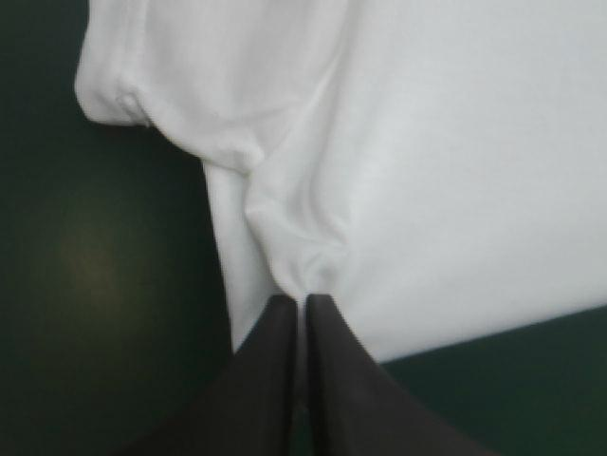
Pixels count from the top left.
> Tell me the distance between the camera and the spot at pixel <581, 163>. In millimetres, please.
166
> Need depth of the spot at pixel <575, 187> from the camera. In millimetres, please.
165
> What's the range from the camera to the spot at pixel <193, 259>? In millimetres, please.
173
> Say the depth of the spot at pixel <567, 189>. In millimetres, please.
165
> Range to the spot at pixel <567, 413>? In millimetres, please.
180
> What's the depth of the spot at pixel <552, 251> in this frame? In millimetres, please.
164
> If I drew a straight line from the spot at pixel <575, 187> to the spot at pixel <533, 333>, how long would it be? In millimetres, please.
56
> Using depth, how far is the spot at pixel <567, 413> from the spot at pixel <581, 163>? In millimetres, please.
95
